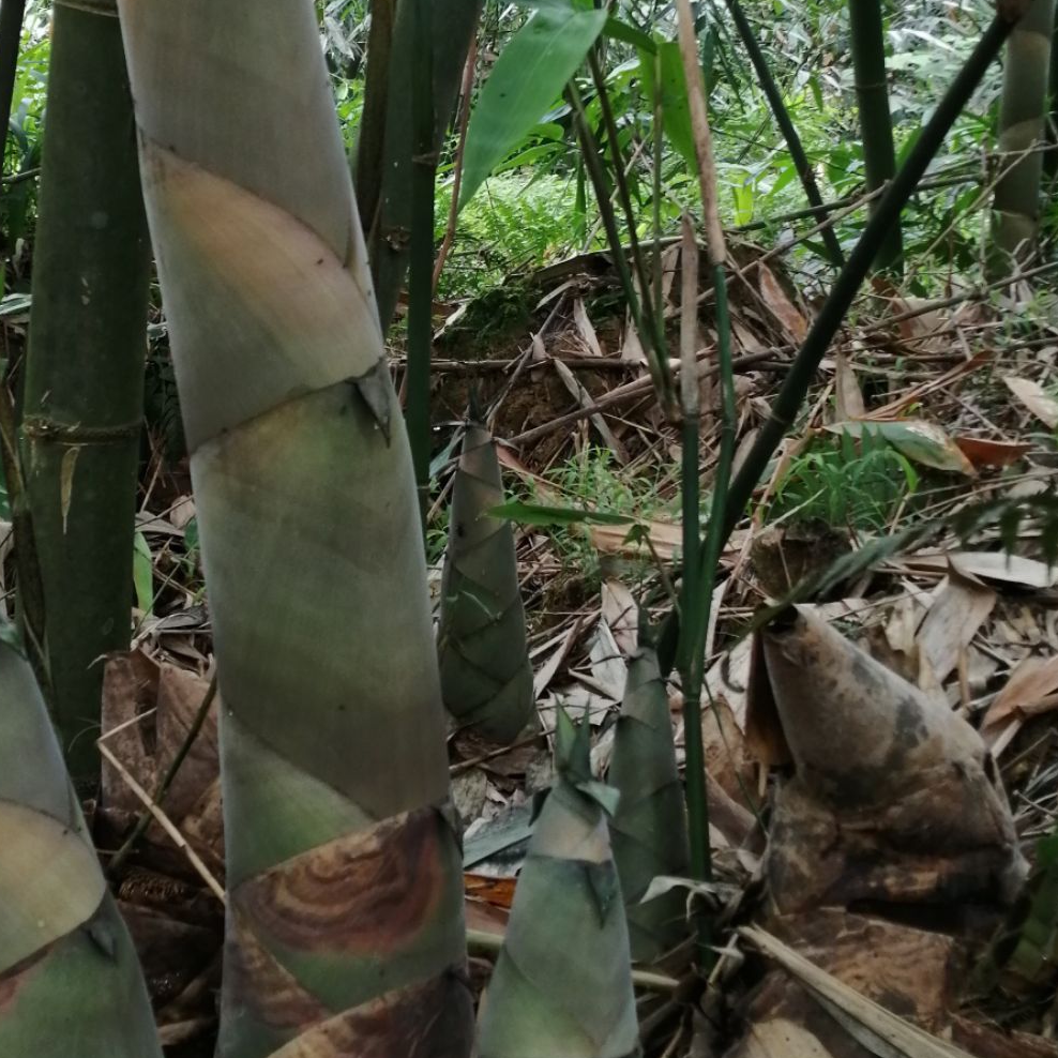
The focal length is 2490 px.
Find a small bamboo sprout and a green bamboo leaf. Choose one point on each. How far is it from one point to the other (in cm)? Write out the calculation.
Small bamboo sprout: pixel (265, 397), depth: about 120.1 cm
Green bamboo leaf: pixel (526, 87), depth: about 123.8 cm
Difference across the image: about 20.0 cm
Depth difference = 123.8 - 120.1 = 3.7 cm
Total distance = sqrt(difference across the image^2 + depth difference^2) = sqrt(20.0^2 + 3.7^2) = 20.3 cm
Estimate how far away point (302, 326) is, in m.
1.195
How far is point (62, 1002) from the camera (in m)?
1.148
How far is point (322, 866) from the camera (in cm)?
122.7
